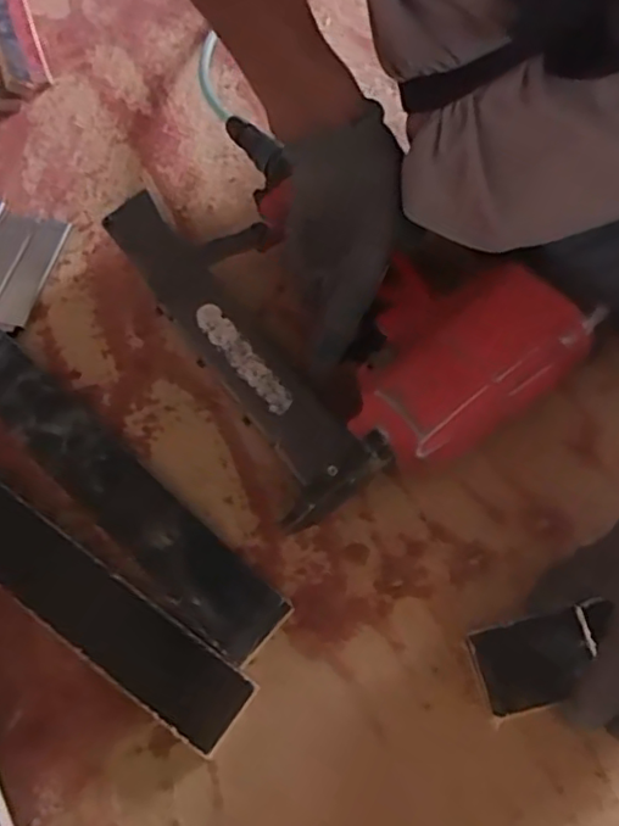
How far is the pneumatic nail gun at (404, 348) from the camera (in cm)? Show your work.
Edge pixels: (236, 118), (442, 461)
True size ≈ 28.1 cm
Size in pixels = sqrt((442 - 236)^2 + (461 - 118)^2) = 400 px
Focal length ≈ 700 px
Depth = focal length * true size / size in pixels = 700 * 28.1 / 400 = 49.2 cm
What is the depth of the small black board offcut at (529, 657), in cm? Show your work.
Edge pixels: (467, 644), (609, 605)
True size ≈ 8.3 cm
Size in pixels = sqrt((609 - 467)^2 + (644 - 605)^2) = 147 px
Depth = focal length * true size / size in pixels = 700 * 8.3 / 147 = 39.5 cm
